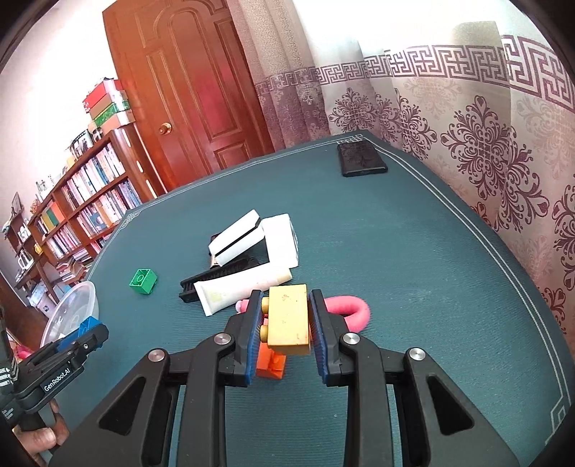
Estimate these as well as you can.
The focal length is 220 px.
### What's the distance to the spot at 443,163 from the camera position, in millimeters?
Close to 261mm.

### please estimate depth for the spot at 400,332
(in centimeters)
Looks like 14.7cm.

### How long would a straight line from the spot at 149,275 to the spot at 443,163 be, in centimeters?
Looks like 47.0cm.

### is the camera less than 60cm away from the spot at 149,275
Yes

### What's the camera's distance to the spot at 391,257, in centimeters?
It's about 20.3cm away.

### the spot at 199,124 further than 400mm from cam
Yes

